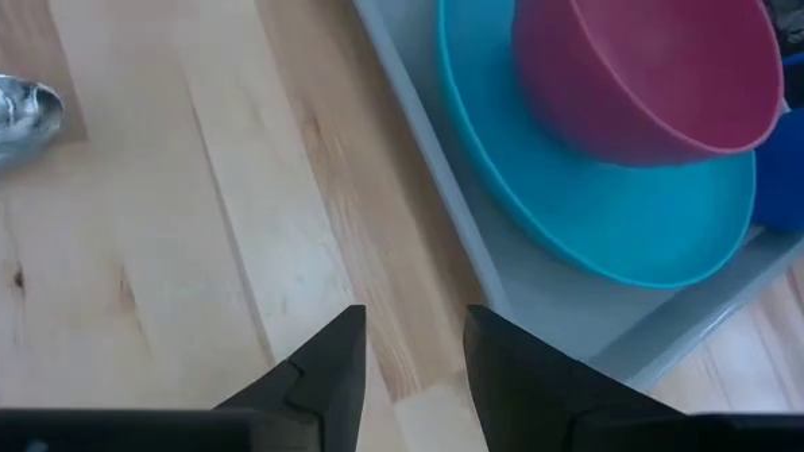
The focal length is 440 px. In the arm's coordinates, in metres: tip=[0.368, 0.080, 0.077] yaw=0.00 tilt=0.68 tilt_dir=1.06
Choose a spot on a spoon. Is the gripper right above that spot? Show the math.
Spoon: at (2, 109)
Where the gripper would land: (317, 332)
Gap right in the image ~ -0.122 m
Gap up in the image ~ 0.074 m
Image right, in the arm's axes = (cos(yaw), sin(yaw)) = (cos(0.00), sin(0.00)) = (1.000, 0.000)
Image up, in the arm's axes = (-sin(yaw), cos(yaw)) = (0.000, 1.000)
Move = gap right * image right + gap up * image up = -0.122 * (1.000, 0.000) + 0.074 * (0.000, 1.000) = (-0.122, 0.074) m
Goal = tip + move = (0.368, 0.080) + (-0.122, 0.074) = (0.246, 0.154) m
Distance to move = sqrt((-0.122)**2 + 0.074**2) = 0.143 m
Lined up (within 0.02 m)? 0.143 >= 0.02, so no
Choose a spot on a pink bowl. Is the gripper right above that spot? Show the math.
Pink bowl: at (652, 74)
Where the gripper would land: (317, 332)
Gap right in the image ~ 0.199 m
Gap up in the image ~ 0.160 m
Image right, in the arm's axes = (cos(yaw), sin(yaw)) = (cos(0.00), sin(0.00)) = (1.000, 0.000)
Image up, in the arm's axes = (-sin(yaw), cos(yaw)) = (0.000, 1.000)
Move = gap right * image right + gap up * image up = 0.199 * (1.000, 0.000) + 0.160 * (0.000, 1.000) = (0.199, 0.160) m
Goal = tip + move = (0.368, 0.080) + (0.199, 0.160) = (0.567, 0.240) m
Distance to move = sqrt(0.199**2 + 0.160**2) = 0.255 m
Lined up (within 0.02 m)? 0.255 >= 0.02, so no
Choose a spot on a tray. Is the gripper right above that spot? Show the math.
Tray: at (622, 328)
Where the gripper would land: (317, 332)
Gap right in the image ~ 0.192 m
Gap up in the image ~ 0.005 m
Image right, in the arm's axes = (cos(yaw), sin(yaw)) = (cos(0.00), sin(0.00)) = (1.000, 0.000)
Image up, in the arm's axes = (-sin(yaw), cos(yaw)) = (0.000, 1.000)
Move = gap right * image right + gap up * image up = 0.192 * (1.000, 0.000) + 0.005 * (0.000, 1.000) = (0.192, 0.005) m
Goal = tip + move = (0.368, 0.080) + (0.192, 0.005) = (0.560, 0.085) m
Distance to move = sqrt(0.192**2 + 0.005**2) = 0.192 m
Lined up (within 0.02 m)? 0.192 >= 0.02, so no
